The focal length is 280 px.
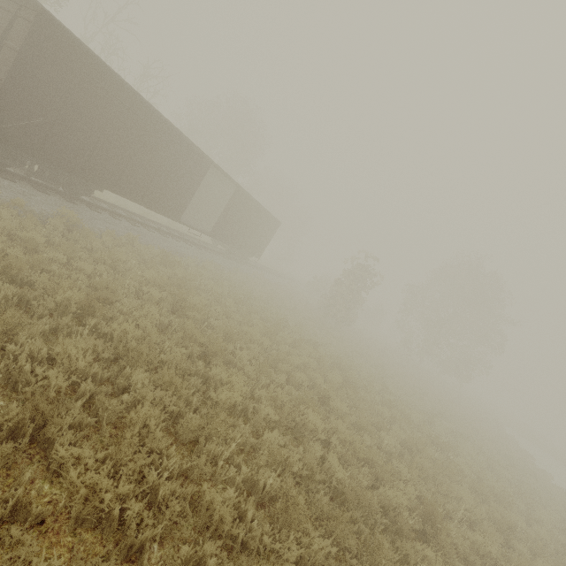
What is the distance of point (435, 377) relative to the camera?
33781 millimetres

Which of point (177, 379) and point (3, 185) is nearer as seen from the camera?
point (177, 379)

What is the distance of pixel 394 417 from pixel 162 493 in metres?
11.1

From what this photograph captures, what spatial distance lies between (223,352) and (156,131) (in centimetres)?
970

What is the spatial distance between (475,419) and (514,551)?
1564 centimetres

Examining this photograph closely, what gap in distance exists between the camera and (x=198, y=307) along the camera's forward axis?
889 centimetres

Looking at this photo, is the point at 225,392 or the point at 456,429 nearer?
the point at 225,392

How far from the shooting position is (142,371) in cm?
501

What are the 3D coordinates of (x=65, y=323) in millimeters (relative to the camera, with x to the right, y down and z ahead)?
(-4074, 752, 5289)

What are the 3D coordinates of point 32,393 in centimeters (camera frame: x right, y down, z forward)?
(-337, 148, 381)

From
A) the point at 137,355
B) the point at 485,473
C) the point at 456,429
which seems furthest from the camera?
the point at 456,429

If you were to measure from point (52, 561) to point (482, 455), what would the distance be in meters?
17.1

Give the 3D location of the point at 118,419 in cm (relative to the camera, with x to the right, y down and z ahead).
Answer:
(-253, 209, 434)

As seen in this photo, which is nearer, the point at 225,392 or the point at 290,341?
the point at 225,392

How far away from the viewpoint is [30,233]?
23.2 feet

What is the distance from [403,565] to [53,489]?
5.22 metres

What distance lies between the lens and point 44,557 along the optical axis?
2588 mm

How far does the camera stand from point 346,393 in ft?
34.2

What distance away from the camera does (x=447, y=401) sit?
72.0ft

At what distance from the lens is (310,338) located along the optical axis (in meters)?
15.3

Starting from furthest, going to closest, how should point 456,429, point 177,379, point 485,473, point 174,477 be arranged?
point 456,429
point 485,473
point 177,379
point 174,477

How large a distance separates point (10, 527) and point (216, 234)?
16580mm

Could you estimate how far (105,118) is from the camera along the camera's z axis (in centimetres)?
980
